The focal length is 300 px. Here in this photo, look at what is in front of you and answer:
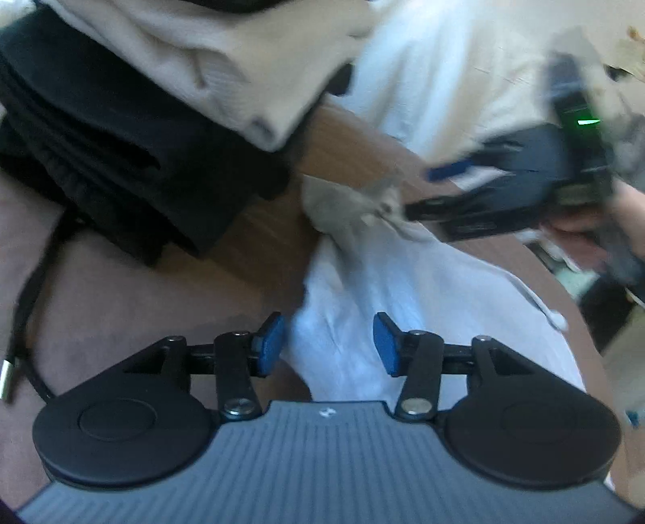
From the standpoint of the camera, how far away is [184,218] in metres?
0.141

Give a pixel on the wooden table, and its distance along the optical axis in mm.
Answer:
[343, 133], 477 mm

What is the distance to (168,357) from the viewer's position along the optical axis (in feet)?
0.272

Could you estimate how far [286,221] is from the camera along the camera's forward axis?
0.261 meters

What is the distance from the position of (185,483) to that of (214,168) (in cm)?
14.5

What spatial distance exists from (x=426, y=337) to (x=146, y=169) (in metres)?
0.142

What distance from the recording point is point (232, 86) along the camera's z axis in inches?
4.90

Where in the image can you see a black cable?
(24, 315)

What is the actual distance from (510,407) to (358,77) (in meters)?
0.893

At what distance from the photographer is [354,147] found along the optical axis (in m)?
0.461

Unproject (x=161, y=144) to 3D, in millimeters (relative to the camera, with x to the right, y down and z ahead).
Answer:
(-77, -52, 119)

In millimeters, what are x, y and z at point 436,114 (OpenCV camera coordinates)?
(301, -379, 707)

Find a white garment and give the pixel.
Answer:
(383, 282)

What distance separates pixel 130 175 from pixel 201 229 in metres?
0.049

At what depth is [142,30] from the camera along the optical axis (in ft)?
0.323

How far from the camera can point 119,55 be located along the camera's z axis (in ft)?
0.340

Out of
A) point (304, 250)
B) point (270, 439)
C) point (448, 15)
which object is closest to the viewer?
point (270, 439)

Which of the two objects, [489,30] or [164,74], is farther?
[489,30]

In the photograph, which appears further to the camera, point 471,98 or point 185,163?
point 471,98

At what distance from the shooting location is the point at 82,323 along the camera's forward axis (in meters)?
0.116

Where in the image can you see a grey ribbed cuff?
(343, 206)
